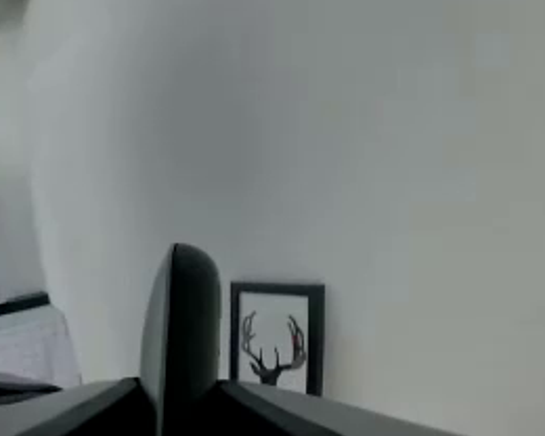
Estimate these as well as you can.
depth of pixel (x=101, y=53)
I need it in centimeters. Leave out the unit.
74.5

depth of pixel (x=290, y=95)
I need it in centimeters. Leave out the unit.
40.2

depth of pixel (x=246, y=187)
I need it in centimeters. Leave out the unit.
46.4

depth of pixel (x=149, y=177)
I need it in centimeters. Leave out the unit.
63.2

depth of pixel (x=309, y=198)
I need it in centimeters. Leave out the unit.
40.3

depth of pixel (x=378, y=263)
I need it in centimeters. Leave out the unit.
35.5

